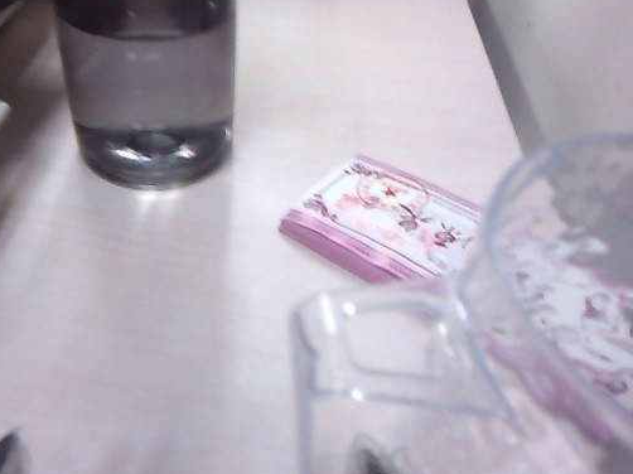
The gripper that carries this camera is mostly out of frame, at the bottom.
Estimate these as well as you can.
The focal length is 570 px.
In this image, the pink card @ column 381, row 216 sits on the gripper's right.
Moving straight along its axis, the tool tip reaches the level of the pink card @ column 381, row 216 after 13 centimeters.
